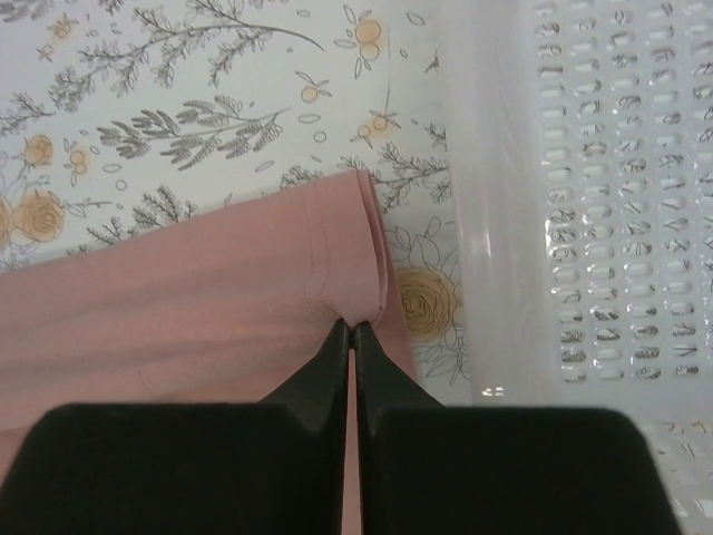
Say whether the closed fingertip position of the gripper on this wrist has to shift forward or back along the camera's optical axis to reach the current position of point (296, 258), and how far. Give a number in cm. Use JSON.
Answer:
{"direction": "forward", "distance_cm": 6.2}

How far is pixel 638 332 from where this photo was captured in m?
0.20

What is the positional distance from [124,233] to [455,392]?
0.20m

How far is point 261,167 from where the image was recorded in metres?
0.23

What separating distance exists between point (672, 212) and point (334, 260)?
0.16 meters

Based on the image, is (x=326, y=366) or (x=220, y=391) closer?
(x=326, y=366)

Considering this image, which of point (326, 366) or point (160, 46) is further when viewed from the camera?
point (160, 46)

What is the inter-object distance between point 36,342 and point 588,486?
0.981ft

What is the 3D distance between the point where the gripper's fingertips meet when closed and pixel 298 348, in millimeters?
77

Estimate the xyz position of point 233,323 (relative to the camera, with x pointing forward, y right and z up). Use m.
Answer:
(0.219, -0.062, -0.026)

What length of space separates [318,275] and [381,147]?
73mm

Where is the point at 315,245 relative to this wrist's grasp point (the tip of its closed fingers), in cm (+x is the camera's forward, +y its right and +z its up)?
(6.1, -1.8, 3.2)

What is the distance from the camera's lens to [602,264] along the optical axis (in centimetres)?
20.3

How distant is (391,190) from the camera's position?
221 mm

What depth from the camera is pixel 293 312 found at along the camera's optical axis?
0.21m

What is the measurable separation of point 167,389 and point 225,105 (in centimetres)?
15.6

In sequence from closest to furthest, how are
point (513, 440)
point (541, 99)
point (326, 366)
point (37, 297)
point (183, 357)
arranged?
point (513, 440) → point (326, 366) → point (541, 99) → point (183, 357) → point (37, 297)

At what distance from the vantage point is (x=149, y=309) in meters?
0.23

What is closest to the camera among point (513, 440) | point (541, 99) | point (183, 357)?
point (513, 440)

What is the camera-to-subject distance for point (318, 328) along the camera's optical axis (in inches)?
8.36

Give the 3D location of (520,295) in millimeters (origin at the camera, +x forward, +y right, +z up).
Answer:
(211, 79, -11)

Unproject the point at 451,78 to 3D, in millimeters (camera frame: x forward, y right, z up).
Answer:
(214, 47, 95)

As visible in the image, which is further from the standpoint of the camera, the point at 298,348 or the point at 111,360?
the point at 111,360

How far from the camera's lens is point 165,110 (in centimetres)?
23.9

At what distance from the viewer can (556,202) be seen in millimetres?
206

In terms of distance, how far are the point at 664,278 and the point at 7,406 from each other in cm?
36.1

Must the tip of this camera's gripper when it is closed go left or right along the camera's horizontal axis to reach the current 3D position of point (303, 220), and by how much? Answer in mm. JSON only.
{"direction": "left", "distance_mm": 25}
